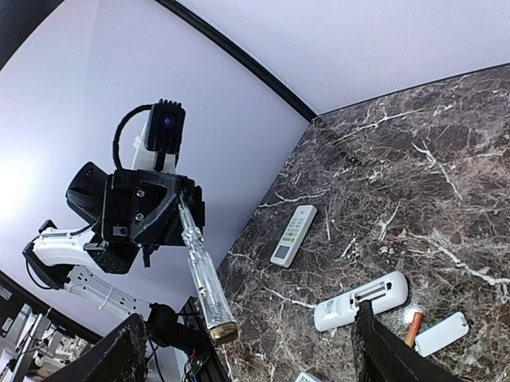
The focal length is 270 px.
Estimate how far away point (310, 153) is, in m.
0.736
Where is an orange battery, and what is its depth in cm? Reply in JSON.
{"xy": [418, 316], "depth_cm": 23.9}
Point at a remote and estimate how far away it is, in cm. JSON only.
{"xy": [296, 230], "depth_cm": 53.7}
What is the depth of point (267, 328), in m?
0.446
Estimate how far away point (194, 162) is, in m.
0.790
